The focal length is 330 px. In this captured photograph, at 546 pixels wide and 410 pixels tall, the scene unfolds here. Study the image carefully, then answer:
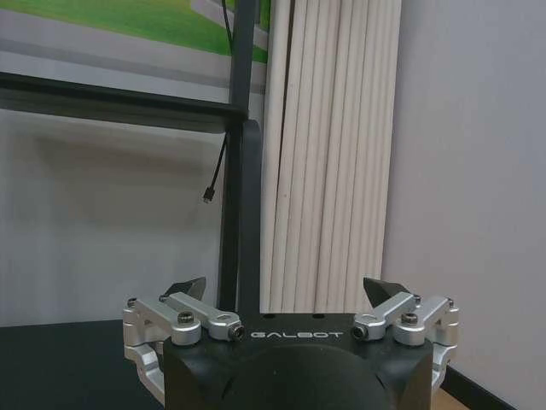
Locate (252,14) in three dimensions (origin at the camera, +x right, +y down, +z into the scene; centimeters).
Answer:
(-3.6, -43.6, 74.6)

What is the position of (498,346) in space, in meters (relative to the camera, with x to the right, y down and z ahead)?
(0.474, 0.284, 0.681)

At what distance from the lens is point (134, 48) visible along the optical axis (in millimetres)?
794

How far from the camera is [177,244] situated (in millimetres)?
889

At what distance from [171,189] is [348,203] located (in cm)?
46.8

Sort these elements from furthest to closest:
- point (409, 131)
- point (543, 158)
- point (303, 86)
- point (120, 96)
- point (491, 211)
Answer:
point (409, 131), point (303, 86), point (491, 211), point (543, 158), point (120, 96)

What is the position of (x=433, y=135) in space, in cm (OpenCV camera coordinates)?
(41.4, -18.2, 83.0)

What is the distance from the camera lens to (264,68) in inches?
36.05

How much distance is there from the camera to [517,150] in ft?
2.140

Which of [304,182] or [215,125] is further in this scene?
[304,182]

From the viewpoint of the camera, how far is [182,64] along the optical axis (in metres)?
0.839

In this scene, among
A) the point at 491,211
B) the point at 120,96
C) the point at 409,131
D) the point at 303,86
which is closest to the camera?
the point at 120,96

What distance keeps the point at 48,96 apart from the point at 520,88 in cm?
85.5

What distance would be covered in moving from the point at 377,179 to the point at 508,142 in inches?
12.37

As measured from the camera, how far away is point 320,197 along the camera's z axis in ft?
2.839

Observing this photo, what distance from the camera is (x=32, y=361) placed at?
635 millimetres

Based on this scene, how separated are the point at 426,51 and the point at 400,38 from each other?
0.104 meters

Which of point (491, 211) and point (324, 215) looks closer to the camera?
point (491, 211)

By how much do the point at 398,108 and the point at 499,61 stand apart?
0.887 ft

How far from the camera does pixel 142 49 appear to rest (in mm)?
801

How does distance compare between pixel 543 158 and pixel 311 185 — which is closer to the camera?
pixel 543 158

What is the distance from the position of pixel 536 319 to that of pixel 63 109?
96.4 centimetres

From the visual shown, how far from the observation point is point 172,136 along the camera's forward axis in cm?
85.3
